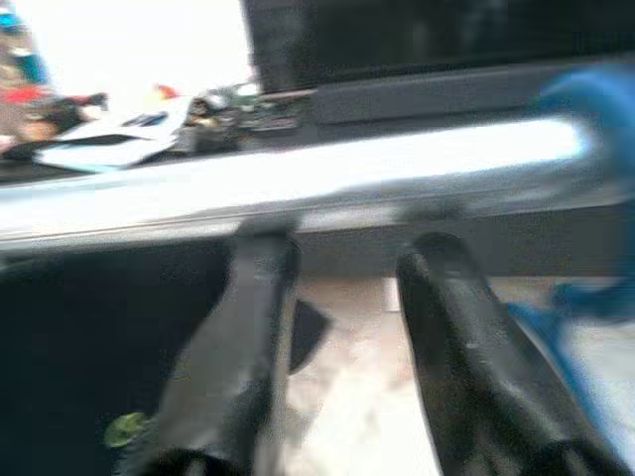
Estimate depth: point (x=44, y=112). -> Approximately 1061 millimeters.
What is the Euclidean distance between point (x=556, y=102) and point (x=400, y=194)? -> Looks like 35 millimeters.
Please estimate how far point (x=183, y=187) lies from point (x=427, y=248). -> They're about 57 millimeters apart.
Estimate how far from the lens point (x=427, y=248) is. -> Estimated at 94 millimeters.
